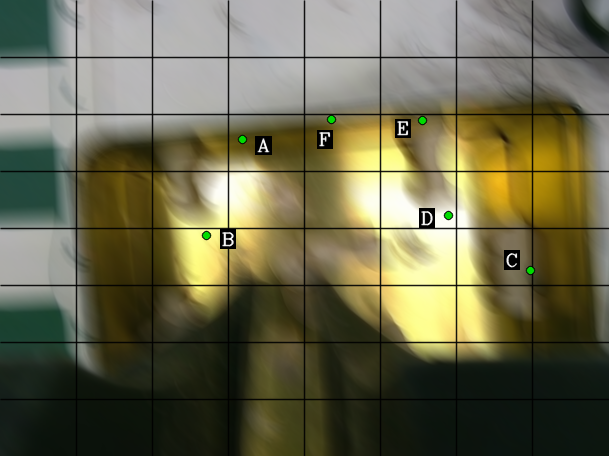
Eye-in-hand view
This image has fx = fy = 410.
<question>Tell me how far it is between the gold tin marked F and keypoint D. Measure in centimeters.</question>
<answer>~8.0 centimetres</answer>
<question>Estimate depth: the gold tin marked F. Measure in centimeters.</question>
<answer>~13.3 centimetres</answer>
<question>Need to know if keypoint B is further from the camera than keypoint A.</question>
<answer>yes</answer>
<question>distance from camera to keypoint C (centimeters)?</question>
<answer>~16.7 centimetres</answer>
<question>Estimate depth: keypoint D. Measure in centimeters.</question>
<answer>~18.3 centimetres</answer>
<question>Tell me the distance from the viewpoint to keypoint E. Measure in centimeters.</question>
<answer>~15.2 centimetres</answer>
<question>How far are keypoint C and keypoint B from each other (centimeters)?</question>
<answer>~13.7 centimetres</answer>
